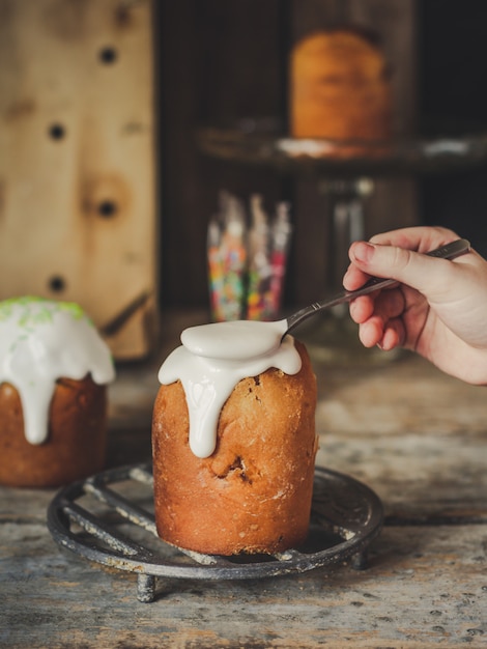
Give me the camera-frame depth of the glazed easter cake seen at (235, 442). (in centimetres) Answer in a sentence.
The distance between the lens and the glazed easter cake seen at (235, 442) is 72.5 cm.
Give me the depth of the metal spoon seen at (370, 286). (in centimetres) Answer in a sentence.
The distance between the lens and the metal spoon seen at (370, 286) is 76.8 cm.
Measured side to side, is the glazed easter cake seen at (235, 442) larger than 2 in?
Yes.
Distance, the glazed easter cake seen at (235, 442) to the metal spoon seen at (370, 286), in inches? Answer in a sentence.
The Euclidean distance from the glazed easter cake seen at (235, 442) to the metal spoon seen at (370, 286) measures 4.5 in.
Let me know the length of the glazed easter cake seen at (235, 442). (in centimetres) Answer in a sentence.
The estimated length of the glazed easter cake seen at (235, 442) is 11.6 cm.
